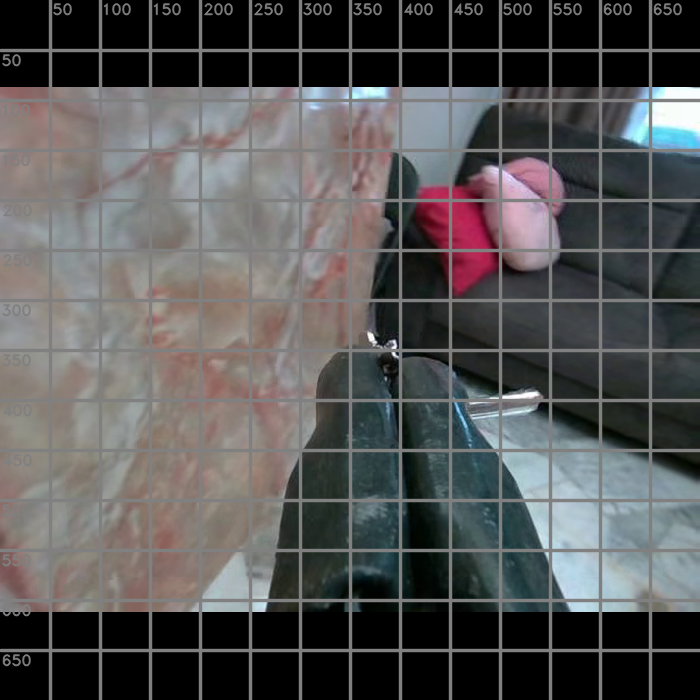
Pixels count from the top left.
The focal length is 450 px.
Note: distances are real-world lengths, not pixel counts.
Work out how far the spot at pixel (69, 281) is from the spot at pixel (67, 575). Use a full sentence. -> The distance of the spot at pixel (69, 281) from the spot at pixel (67, 575) is about 24.0 cm.
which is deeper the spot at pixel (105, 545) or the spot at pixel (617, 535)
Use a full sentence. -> Of the spot at pixel (105, 545) and the spot at pixel (617, 535), the more distant from the viewpoint is the spot at pixel (617, 535).
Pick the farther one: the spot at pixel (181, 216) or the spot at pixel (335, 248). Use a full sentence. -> Between the spot at pixel (181, 216) and the spot at pixel (335, 248), the one lying at greater depth is the spot at pixel (335, 248).
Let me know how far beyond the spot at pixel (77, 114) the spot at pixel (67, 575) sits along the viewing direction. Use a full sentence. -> The depth gap between the spot at pixel (77, 114) and the farther spot at pixel (67, 575) is 9.8 cm.
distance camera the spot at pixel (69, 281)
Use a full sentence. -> The distance from the camera to the spot at pixel (69, 281) is 28.1 cm.
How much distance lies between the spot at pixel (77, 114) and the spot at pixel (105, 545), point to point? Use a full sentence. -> From the spot at pixel (77, 114) to the spot at pixel (105, 545) it is 33.7 cm.
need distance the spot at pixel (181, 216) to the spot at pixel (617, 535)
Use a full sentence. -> Between the spot at pixel (181, 216) and the spot at pixel (617, 535), the distance is 119.7 cm.
